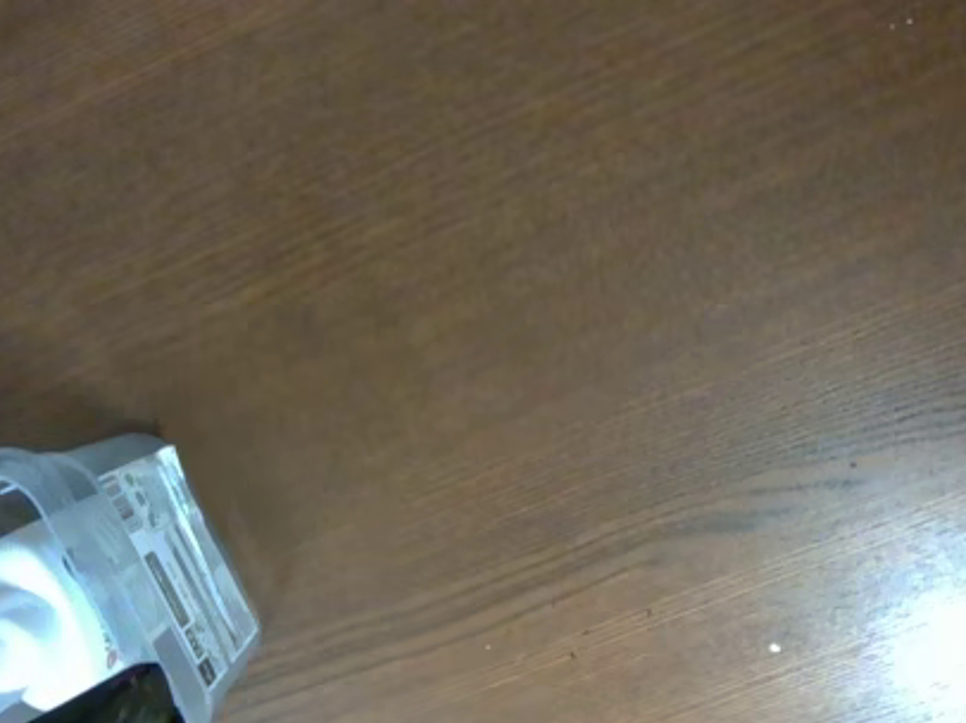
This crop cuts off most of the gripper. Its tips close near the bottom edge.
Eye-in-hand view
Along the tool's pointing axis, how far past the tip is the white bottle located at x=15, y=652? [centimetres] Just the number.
11.8

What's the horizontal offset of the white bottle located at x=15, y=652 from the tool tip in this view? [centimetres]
left: 16.9

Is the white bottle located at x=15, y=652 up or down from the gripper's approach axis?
down

